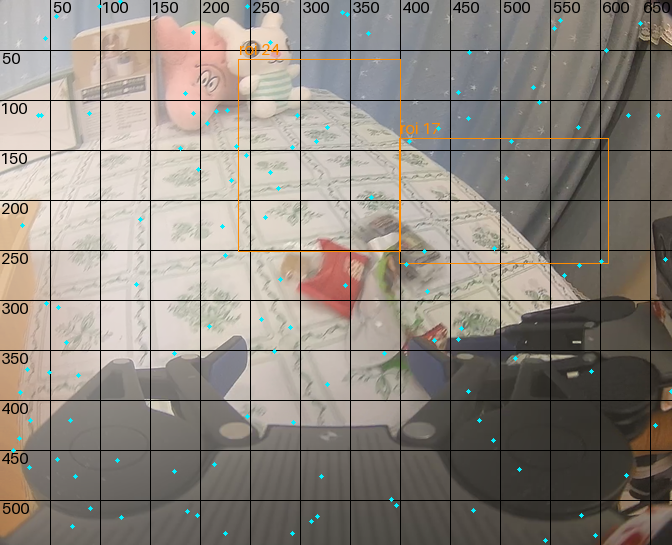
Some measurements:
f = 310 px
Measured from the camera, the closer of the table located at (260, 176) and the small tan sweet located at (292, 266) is the small tan sweet.
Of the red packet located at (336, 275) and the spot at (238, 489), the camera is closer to the spot at (238, 489).
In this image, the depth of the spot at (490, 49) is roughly 65.0cm.
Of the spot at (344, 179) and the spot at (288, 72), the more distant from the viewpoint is the spot at (288, 72).
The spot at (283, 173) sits 34.7cm from the camera.
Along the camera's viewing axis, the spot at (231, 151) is 36.9cm out.
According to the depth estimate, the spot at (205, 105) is 39.3cm from the camera.
